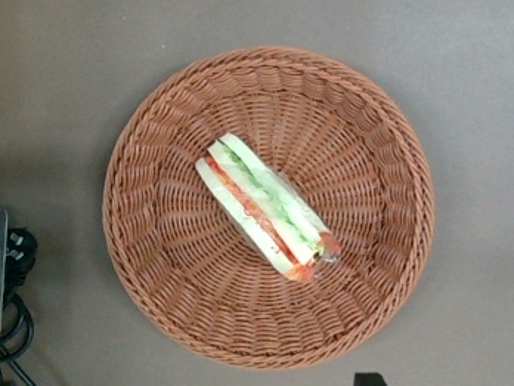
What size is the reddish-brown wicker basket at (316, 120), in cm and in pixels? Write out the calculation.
Real size ≈ 29.3 cm
Edge pixels: (102, 207), (433, 207)
Size in pixels = 433 - 102 = 331 px
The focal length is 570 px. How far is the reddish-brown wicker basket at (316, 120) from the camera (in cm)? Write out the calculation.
Distance from the camera = focal length × real size / size in pixels = 570 × 29.3 / 331 = 50.5 cm
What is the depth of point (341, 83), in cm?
48.3
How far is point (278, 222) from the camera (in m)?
0.454
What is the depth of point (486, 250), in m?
0.568
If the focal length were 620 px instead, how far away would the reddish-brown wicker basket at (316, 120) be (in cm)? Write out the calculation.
Distance from the camera = focal length × real size / size in pixels = 620 × 29.3 / 331 = 54.9 cm
